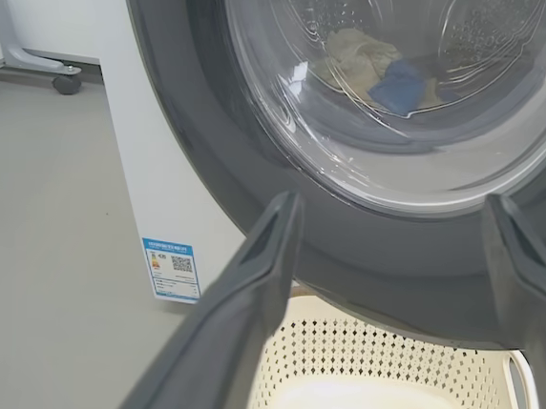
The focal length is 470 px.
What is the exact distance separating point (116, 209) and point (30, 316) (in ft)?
0.779

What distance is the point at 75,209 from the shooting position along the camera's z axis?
0.943 m

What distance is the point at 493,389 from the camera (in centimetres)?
49.5

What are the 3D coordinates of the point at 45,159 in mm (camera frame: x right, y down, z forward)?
(-453, -96, 1075)

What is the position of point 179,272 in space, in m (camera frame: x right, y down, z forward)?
(-0.117, 0.088, 0.683)

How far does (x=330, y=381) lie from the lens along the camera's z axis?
2.044 feet

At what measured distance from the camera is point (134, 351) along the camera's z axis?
0.704 m

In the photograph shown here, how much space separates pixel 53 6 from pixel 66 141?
0.358 metres

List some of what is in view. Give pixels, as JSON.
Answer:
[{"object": "clothes", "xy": [378, 72]}]

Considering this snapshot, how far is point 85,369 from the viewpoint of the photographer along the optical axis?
0.688 metres

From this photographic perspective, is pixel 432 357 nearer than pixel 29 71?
Yes

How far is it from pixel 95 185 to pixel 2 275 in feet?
0.769

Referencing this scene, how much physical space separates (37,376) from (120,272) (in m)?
0.178

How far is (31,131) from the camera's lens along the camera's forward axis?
1.165 m

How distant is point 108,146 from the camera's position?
3.631 ft

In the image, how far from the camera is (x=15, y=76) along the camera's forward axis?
1.382 metres
